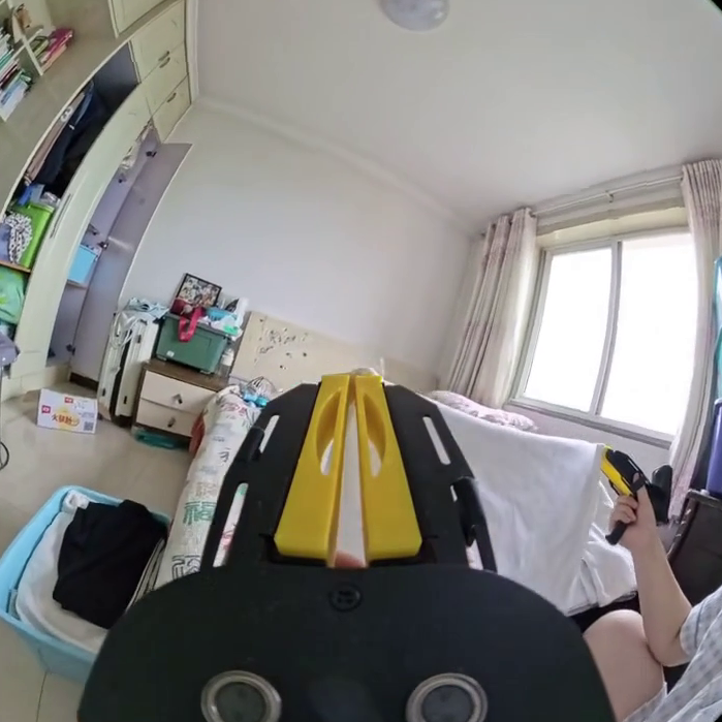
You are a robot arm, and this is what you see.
the spot at (407, 218)-the spot at (202, 501) closer to camera: spot at (202, 501)
the spot at (564, 168) depth from viewpoint (feet): 5.8
the spot at (421, 200) observed depth (feet): 9.3
camera depth of the spot at (285, 129) (feet): 7.1
distance from camera to the spot at (502, 348) (feet): 7.7
